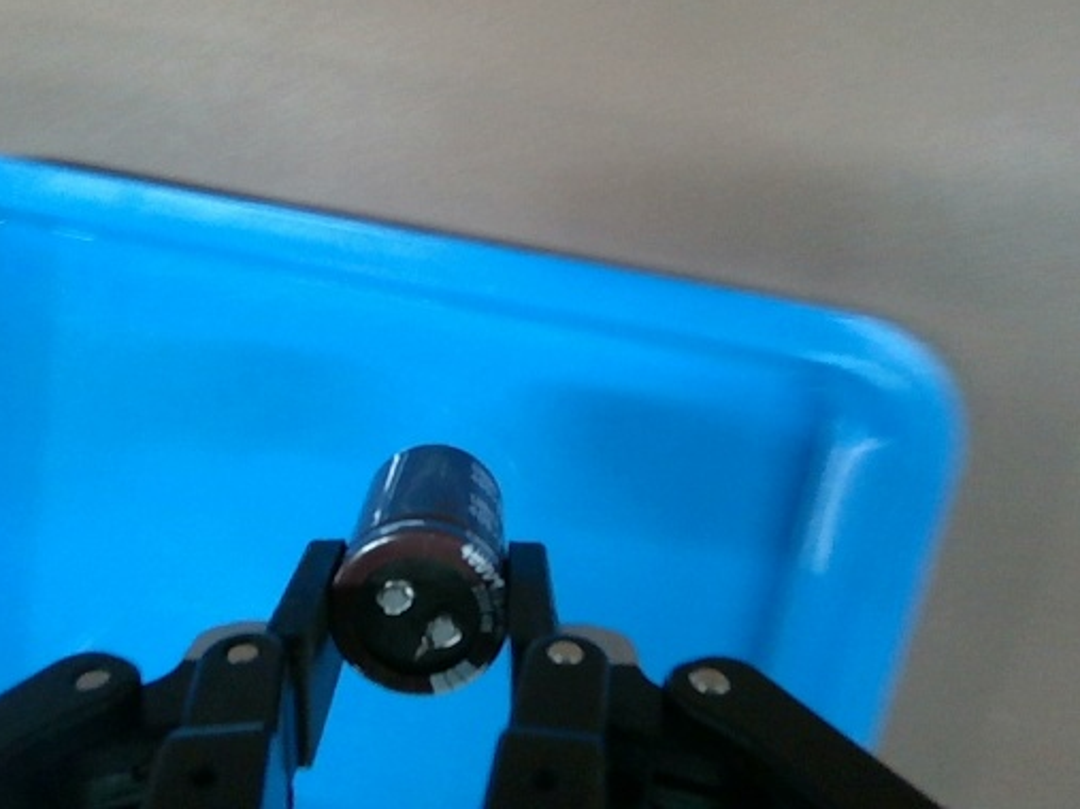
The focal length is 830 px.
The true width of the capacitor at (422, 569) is 1.1 inches.
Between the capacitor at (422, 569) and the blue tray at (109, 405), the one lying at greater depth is the blue tray.
